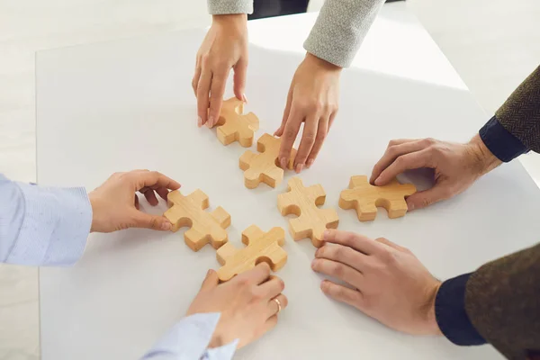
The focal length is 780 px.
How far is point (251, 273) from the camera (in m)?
1.033
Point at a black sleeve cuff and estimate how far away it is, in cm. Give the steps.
Pixel: (455, 312)
Edges: (446, 280), (463, 345)
Apparent size = √((463 - 446)² + (345 - 280)²) = 67 px
Actual size ≈ 8.2 cm
Depth = focal length × actual size / apparent size = 780 × 8.2 / 67 = 95.5 cm
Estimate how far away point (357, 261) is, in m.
1.035
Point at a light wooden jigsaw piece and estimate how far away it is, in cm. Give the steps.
Pixel: (375, 198)
Edges: (339, 198), (415, 192)
Apparent size = √((415 - 339)² + (198 - 192)²) = 76 px
Actual size ≈ 10.9 cm
Depth = focal length × actual size / apparent size = 780 × 10.9 / 76 = 111.9 cm
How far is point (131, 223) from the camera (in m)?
1.062
